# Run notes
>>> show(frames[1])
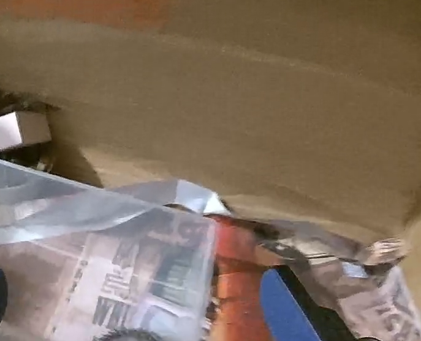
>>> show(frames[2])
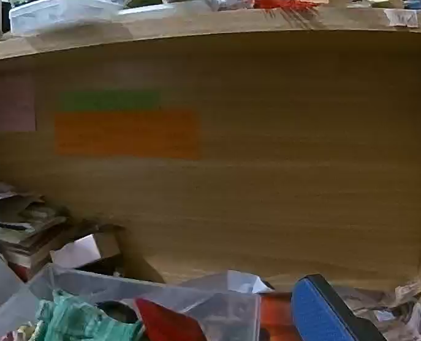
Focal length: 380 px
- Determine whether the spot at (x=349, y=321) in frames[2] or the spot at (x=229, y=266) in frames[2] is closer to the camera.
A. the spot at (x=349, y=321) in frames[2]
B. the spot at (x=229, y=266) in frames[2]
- A
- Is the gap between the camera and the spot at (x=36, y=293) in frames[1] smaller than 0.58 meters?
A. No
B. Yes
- B
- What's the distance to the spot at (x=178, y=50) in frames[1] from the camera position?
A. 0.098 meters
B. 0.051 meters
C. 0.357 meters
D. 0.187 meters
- C
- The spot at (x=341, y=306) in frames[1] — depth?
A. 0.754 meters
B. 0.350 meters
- B
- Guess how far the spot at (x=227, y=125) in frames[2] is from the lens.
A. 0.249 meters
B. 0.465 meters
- B
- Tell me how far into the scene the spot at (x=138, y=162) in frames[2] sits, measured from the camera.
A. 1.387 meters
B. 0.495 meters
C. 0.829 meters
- B
